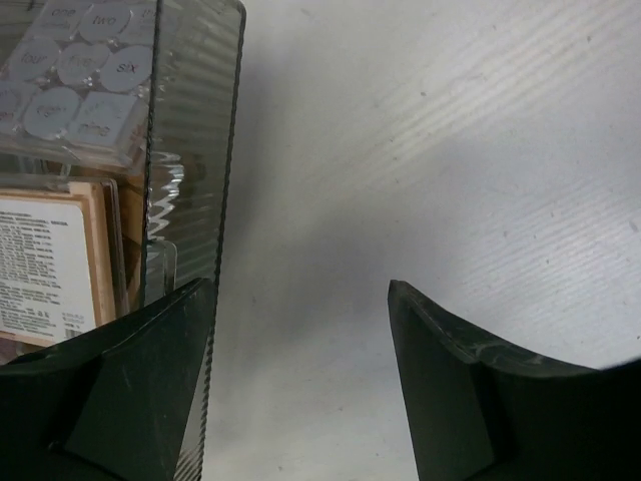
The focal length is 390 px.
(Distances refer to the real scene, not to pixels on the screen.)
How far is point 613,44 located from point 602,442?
177 mm

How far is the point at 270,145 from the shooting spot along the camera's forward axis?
214 millimetres

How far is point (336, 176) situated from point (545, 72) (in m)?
0.103

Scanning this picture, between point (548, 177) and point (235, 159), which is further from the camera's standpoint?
point (235, 159)

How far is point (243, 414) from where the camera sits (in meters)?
0.260

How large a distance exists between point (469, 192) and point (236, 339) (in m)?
0.161

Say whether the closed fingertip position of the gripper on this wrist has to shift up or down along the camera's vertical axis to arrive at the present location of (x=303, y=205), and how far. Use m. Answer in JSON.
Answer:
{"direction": "up", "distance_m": 0.038}

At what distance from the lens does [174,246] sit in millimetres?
132

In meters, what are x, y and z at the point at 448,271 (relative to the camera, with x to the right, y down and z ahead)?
(0.068, 0.013, 0.198)

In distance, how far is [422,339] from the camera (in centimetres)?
10.5

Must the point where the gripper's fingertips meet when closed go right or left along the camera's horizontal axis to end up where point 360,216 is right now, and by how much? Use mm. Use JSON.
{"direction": "right", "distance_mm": 30}

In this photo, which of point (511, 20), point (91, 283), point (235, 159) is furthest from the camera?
point (235, 159)

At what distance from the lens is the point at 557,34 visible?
0.533ft

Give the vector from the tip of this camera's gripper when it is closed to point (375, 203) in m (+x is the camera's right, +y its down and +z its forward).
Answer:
(0.037, -0.037, 0.053)

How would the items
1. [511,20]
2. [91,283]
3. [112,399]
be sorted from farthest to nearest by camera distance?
[511,20] > [91,283] > [112,399]

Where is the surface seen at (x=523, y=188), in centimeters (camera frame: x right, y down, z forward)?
(9.6, -2.5, 17.9)

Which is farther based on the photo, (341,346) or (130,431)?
(341,346)

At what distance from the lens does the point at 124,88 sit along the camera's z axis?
0.390 ft

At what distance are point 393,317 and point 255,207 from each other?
0.365 ft

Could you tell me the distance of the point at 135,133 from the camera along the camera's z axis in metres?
0.118

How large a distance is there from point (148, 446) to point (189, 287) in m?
0.050

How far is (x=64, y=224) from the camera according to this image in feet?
0.399

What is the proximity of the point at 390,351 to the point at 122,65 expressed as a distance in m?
0.181

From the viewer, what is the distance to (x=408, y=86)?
0.608 ft

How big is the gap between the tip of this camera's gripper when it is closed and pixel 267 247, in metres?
0.082

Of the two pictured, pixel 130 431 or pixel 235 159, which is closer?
pixel 130 431

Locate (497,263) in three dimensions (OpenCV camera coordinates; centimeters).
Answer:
(8.9, 0.9, 18.9)
